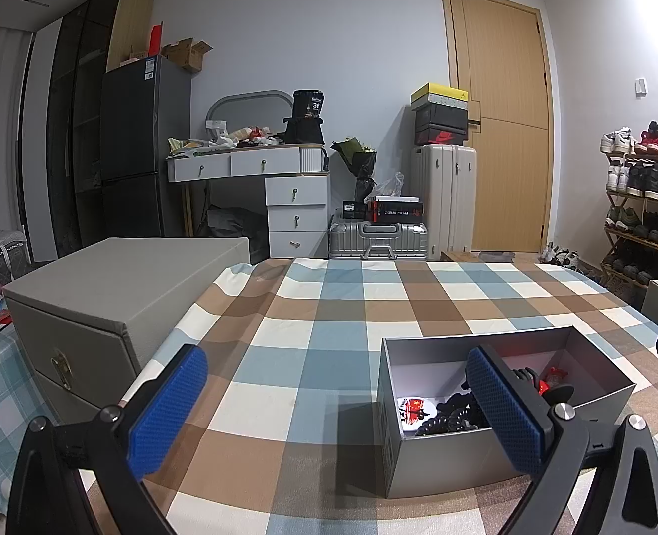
Estimate the camera's range to the surface at (114, 140).
=> 1.495 m.
Relative to the camera, is the surface at (291, 317) farther off than the surface at (467, 274)? Answer yes or no.
=> No.
Out of the surface at (173, 334) and the surface at (307, 20), which one is the farther away?
=> The surface at (307, 20).
Range to the surface at (157, 320)?
=> 0.310 m.
distance from camera to the surface at (427, 138)?
=> 1.556 m.
